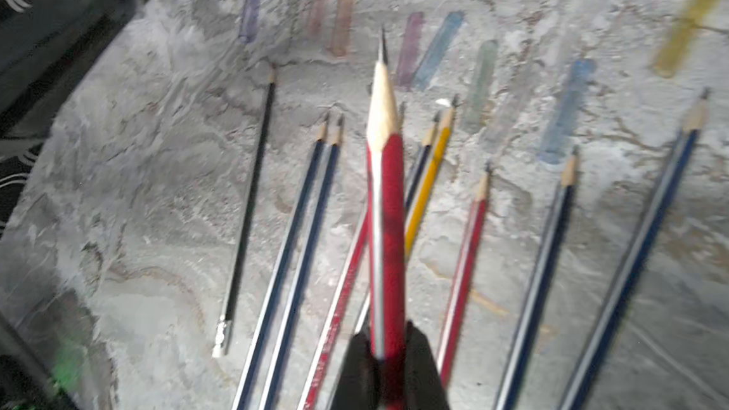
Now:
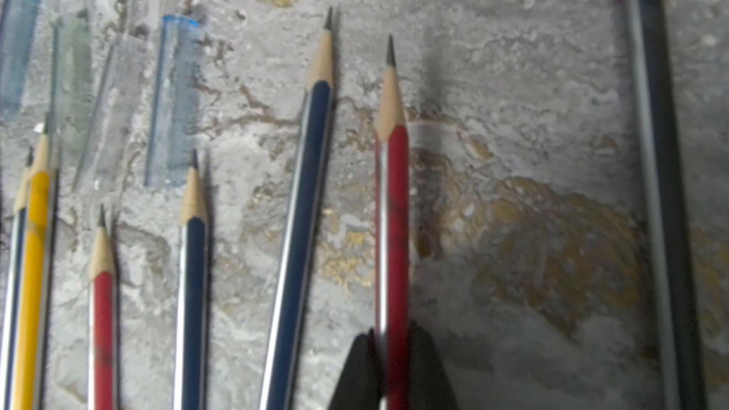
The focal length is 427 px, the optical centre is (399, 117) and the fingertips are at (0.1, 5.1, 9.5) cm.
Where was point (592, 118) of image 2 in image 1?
out of view
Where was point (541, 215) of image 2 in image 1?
out of view
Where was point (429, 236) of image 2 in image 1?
out of view
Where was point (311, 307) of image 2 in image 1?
[648, 268]
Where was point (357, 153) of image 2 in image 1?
[707, 181]
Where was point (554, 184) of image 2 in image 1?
out of view
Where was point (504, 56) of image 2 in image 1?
out of view
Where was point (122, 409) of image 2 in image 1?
[471, 289]
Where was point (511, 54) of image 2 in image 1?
out of view
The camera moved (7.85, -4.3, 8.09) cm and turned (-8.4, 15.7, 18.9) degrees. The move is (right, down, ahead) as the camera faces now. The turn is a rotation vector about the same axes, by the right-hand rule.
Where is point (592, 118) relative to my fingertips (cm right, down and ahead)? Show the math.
Same point in image 1: out of view, so can't triangulate
Depth ≈ 8.9 cm
Right of the camera = (x - centre x) × depth / focal length = (592 - 399) × 8.9 / 427 = 4.0 cm
Down from the camera = (y - centre y) × depth / focal length = (118 - 117) × 8.9 / 427 = 0.0 cm
From the fingertips = (right, down, depth) - fingertips = (4.0, 0.0, 8.9) - (0.1, 5.1, 9.5) = (3.9, -5.1, -0.6) cm
Between the fingers? no
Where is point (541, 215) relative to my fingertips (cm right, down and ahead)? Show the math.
Same point in image 1: out of view, so can't triangulate
Depth ≈ 9.1 cm
Right of the camera = (x - centre x) × depth / focal length = (541 - 399) × 9.1 / 427 = 3.0 cm
Down from the camera = (y - centre y) × depth / focal length = (215 - 117) × 9.1 / 427 = 2.1 cm
From the fingertips = (right, down, depth) - fingertips = (3.0, 2.1, 9.1) - (0.1, 5.1, 9.5) = (2.9, -3.0, -0.4) cm
Between the fingers? no
